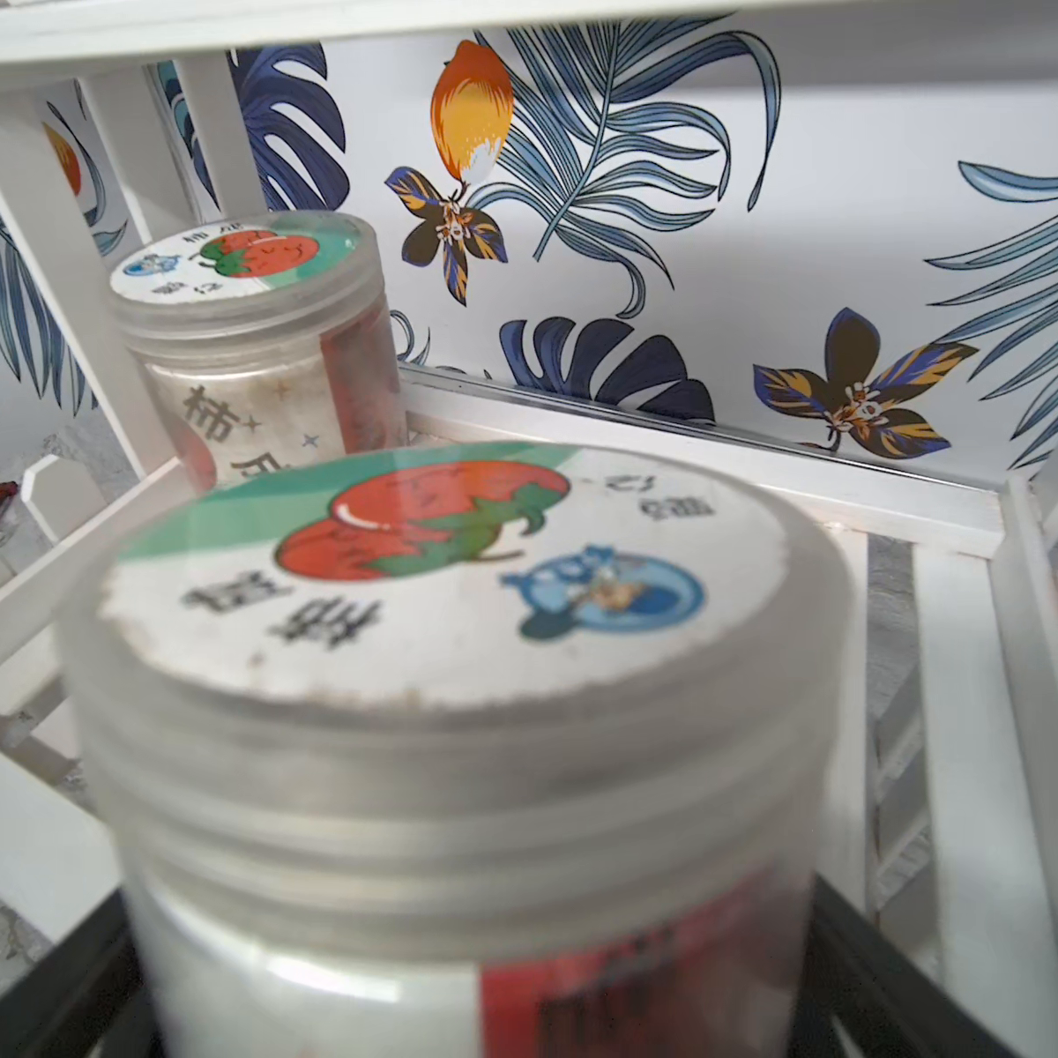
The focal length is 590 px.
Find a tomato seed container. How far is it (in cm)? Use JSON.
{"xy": [250, 306], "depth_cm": 15.9}
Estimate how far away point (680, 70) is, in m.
0.378
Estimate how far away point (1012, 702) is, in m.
0.147
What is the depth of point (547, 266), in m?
0.496
